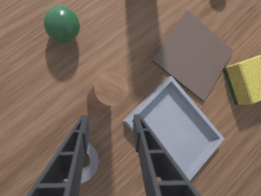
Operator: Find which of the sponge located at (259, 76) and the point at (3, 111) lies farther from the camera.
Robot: The sponge located at (259, 76)
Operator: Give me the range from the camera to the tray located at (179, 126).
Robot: Approx. 29.3 cm
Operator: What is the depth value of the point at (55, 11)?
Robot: Approx. 20.8 cm
